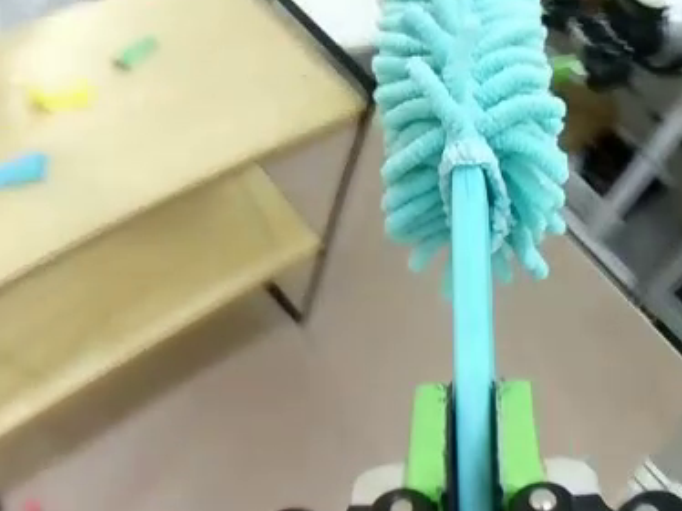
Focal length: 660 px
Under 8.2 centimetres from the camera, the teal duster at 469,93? No
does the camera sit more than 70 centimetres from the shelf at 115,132 No
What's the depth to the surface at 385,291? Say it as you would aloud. Eighty-one centimetres
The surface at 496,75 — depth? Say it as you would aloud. Seventeen centimetres
